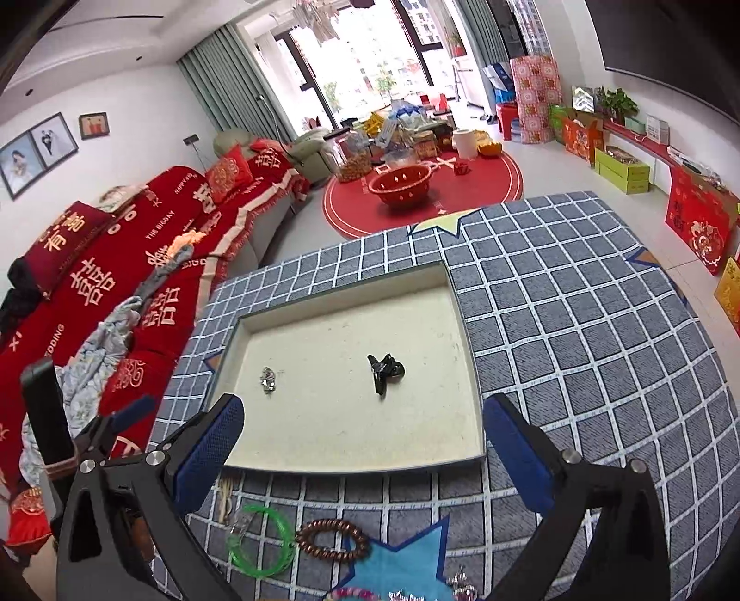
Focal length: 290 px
> Is it point (x=506, y=256) or point (x=468, y=362) that's closer to the camera?
point (x=468, y=362)
> Between point (x=301, y=299) and point (x=253, y=127), which is at greater depth?
point (x=253, y=127)
> In three-dimensional space, how far apart are point (x=230, y=131) and point (x=506, y=256)? Answer in cm. Just the number.
287.9
